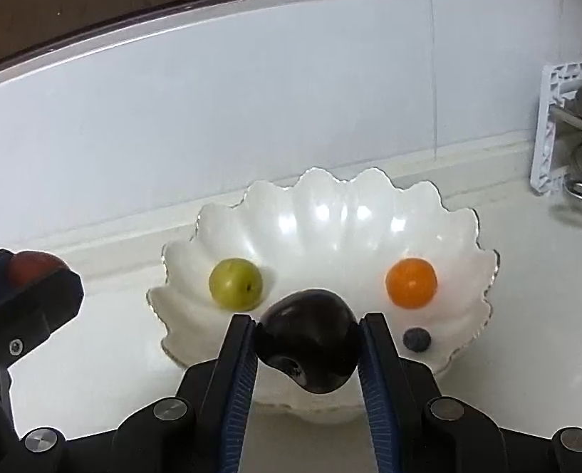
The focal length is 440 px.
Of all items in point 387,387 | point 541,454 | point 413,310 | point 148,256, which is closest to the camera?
point 541,454

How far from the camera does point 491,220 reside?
46.1 cm

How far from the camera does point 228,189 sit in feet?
1.553

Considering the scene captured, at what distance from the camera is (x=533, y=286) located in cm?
37.2

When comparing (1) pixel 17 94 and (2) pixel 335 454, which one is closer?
(2) pixel 335 454

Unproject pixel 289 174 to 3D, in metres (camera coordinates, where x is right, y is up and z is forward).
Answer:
(-0.002, 0.068, 0.477)

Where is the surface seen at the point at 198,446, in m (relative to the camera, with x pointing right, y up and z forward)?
(-0.018, -0.040, 0.075)

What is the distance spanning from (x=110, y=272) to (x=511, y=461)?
1.607ft

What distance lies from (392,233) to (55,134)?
0.361 m

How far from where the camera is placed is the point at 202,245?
420 millimetres

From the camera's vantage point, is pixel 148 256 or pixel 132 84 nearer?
pixel 132 84

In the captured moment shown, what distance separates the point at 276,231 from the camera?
45.6 centimetres

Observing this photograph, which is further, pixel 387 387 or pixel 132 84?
pixel 132 84

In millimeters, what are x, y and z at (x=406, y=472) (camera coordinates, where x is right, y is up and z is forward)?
(20, -43, 69)

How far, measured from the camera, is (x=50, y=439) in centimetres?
6.9

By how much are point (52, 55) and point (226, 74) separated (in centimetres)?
19.4

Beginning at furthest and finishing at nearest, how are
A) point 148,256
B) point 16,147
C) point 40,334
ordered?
point 148,256, point 16,147, point 40,334

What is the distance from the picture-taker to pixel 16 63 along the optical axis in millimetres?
400

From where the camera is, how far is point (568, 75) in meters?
0.385

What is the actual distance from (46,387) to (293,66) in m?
0.397

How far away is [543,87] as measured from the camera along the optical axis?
391mm

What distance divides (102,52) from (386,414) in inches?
15.91

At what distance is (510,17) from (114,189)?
0.483m
